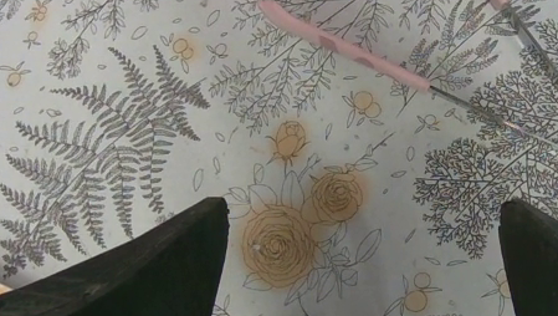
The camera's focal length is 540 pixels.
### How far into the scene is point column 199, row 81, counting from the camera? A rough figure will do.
Approx. 310 millimeters.

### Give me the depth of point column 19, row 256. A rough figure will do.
Approx. 336 millimeters.

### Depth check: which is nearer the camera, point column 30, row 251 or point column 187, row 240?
Point column 187, row 240.

